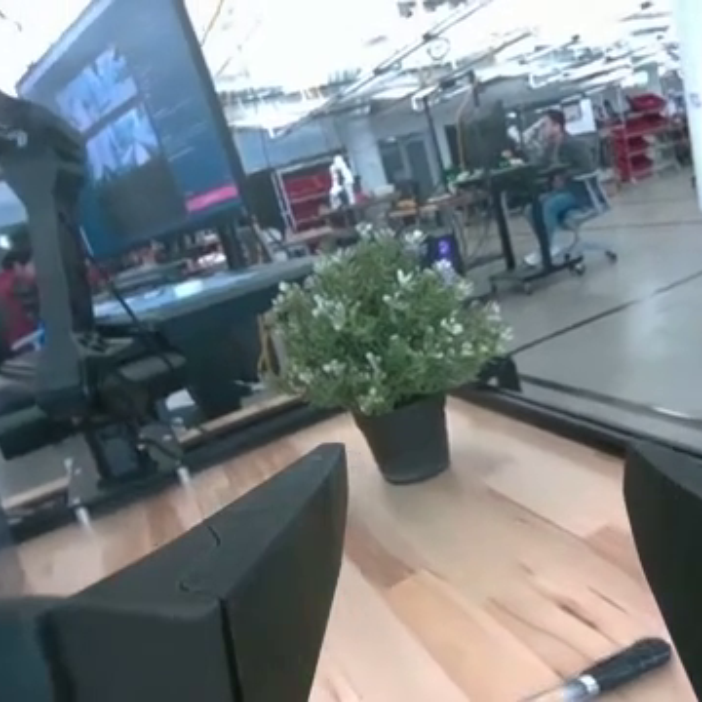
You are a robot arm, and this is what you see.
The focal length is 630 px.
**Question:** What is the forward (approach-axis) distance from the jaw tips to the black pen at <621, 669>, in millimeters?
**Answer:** 137 millimeters

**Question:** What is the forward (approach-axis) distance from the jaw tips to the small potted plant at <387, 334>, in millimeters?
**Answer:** 373 millimeters

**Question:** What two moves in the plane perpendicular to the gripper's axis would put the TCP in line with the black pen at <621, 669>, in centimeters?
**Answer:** Right: 8.5 centimeters, down: 19.6 centimeters

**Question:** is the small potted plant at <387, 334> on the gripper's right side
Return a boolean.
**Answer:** False

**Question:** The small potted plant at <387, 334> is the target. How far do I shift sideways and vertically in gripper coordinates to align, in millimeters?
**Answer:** Left: 41 millimeters, down: 104 millimeters

